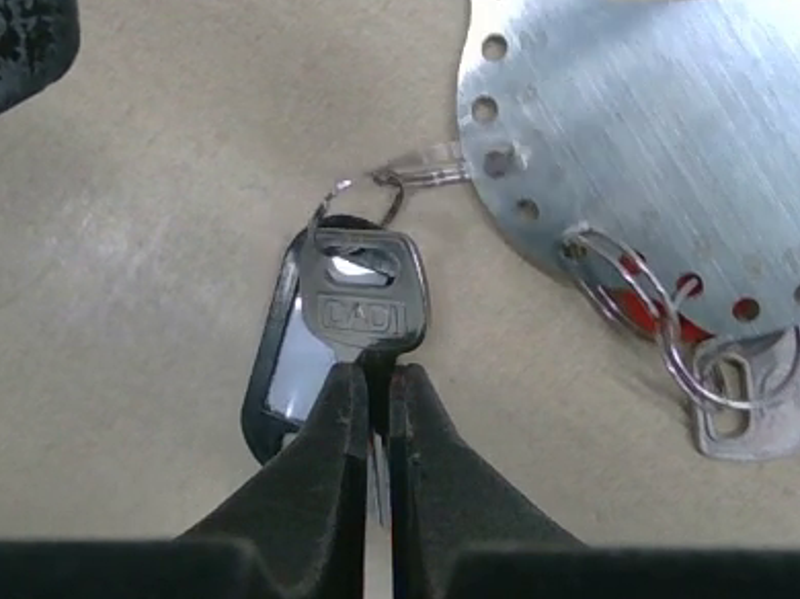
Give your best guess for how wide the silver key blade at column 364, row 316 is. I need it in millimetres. Probably around 21 mm.
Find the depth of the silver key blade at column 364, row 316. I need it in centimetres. 14.4 cm or so.
